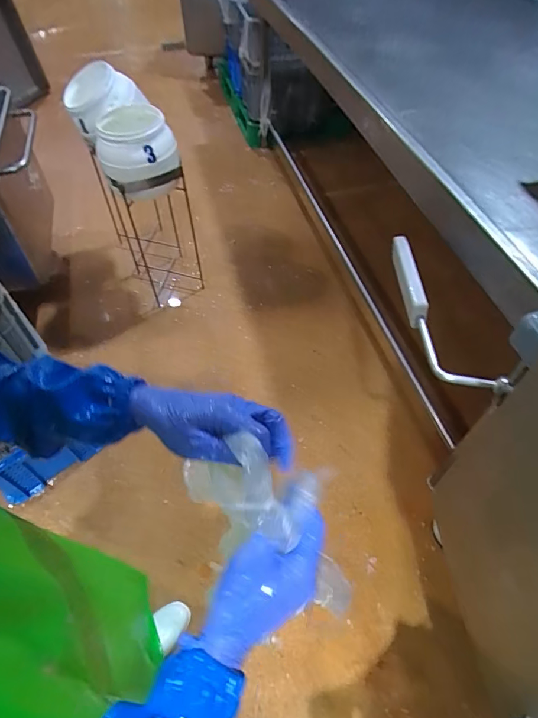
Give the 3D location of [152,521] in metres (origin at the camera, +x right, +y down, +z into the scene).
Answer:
(-0.376, 0.525, 1.374)

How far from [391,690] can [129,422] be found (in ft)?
3.728

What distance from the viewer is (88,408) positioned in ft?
1.295

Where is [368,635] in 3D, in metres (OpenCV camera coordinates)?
(0.274, 0.759, 1.171)

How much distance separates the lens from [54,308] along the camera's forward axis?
2054 millimetres

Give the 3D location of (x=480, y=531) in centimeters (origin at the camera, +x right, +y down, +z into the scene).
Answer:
(63.1, 51.3, 126.9)

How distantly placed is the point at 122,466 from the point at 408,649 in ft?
3.341

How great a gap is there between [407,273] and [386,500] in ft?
2.524

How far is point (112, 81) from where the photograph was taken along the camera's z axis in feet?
5.398

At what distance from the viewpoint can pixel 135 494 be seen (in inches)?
55.92

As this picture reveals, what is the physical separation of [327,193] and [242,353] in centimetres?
121.5

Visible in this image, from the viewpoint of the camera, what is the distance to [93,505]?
1417 millimetres

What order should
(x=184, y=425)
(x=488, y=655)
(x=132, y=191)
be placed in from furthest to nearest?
(x=132, y=191)
(x=488, y=655)
(x=184, y=425)

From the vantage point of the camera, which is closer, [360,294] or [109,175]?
[109,175]

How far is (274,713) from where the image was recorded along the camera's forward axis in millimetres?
1078

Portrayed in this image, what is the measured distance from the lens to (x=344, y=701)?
109.1 centimetres

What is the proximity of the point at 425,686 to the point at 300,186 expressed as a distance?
2.171 m

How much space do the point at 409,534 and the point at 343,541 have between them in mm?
205

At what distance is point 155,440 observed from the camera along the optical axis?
1454 mm

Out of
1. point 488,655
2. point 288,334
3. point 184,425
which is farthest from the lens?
point 288,334

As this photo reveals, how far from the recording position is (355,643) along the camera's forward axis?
1.162 m

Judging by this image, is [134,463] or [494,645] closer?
[494,645]

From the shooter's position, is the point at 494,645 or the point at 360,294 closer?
the point at 494,645
